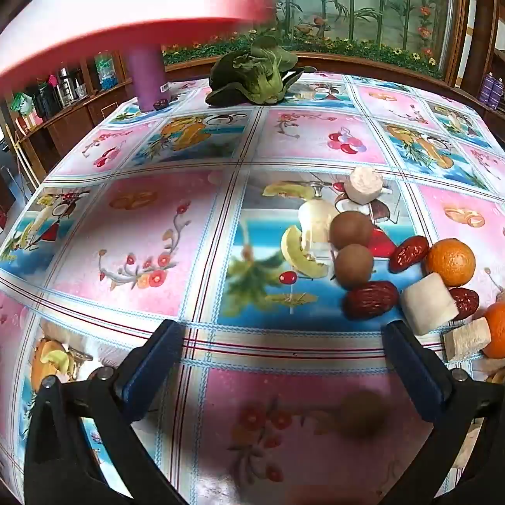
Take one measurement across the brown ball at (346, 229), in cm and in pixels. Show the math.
Actual size ≈ 2.5 cm
Edges: (329, 232), (373, 226)
Size in pixels = sqrt((373 - 329)^2 + (232 - 226)^2) = 44 px
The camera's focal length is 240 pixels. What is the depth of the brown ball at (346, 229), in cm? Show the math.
Distance from the camera = focal length * actual size / size in pixels = 240 * 2.5 / 44 = 13.6 cm
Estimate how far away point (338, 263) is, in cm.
11.4
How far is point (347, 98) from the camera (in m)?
0.307
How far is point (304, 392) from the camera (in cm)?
9.2
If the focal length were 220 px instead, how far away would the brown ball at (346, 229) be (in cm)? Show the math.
Distance from the camera = focal length * actual size / size in pixels = 220 * 2.5 / 44 = 12.5 cm
